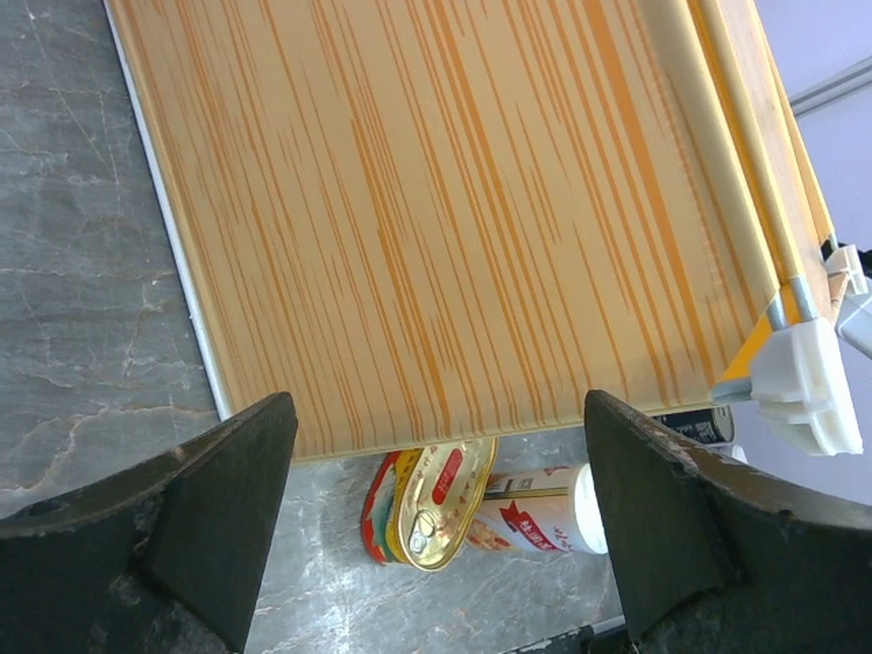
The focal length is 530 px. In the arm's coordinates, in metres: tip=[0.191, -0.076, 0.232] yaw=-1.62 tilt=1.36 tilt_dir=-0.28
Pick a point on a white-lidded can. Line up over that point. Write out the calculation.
White-lidded can: pixel (542, 510)
Going straight down, the gripper lands at: (149, 468)
Error right in the image ~ 0.251 m
Error up in the image ~ -0.020 m
Image right, in the arm's axes = (cos(yaw), sin(yaw)) = (cos(-1.62), sin(-1.62)) = (-0.049, -0.999)
Image up, in the arm's axes = (-sin(yaw), cos(yaw)) = (0.999, -0.049)
Move = error right * image right + error up * image up = 0.251 * (-0.049, -0.999) + (-0.020) * (0.999, -0.049) = (-0.032, -0.250) m
New position = tip + move = (0.191, -0.076) + (-0.032, -0.250) = (0.159, -0.326) m
Distance to move = sqrt((-0.032)**2 + (-0.250)**2) = 0.252 m
Already lined up (within 0.02 m)? 0.252 >= 0.02, so no
